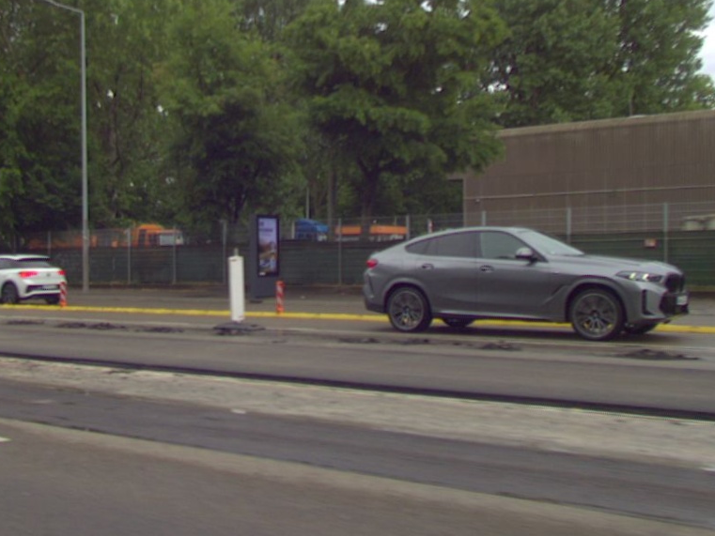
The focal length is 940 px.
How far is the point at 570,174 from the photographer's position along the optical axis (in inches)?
1896

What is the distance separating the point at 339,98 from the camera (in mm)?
27492

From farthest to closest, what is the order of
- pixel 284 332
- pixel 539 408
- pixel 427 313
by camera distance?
1. pixel 284 332
2. pixel 427 313
3. pixel 539 408

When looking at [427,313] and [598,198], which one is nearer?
[427,313]

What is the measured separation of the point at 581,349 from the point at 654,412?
4.83 meters

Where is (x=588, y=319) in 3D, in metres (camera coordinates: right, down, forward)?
(3.25, 0.72, 14.30)

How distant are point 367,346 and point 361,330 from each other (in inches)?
99.9

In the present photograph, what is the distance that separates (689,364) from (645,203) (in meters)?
36.7

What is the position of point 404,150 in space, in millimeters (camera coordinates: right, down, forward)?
(1273, -3321, 27894)

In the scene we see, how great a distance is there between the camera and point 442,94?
28819 millimetres

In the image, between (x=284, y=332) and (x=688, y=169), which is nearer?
(x=284, y=332)

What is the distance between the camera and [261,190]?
110ft

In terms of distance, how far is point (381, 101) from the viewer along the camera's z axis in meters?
29.2

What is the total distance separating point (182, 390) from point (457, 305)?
5916mm

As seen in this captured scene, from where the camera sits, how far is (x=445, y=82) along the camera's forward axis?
27623 mm

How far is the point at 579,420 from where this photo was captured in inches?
330

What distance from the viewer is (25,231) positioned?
42316mm

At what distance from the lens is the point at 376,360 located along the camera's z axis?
38.3ft

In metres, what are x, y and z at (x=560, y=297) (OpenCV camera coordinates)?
(2.84, 0.40, 14.16)

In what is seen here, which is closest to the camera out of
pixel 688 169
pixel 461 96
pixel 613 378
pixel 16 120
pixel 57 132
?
pixel 613 378

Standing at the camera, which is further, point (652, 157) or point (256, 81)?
point (652, 157)

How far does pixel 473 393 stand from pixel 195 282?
85.9 ft

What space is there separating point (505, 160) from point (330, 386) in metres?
20.4
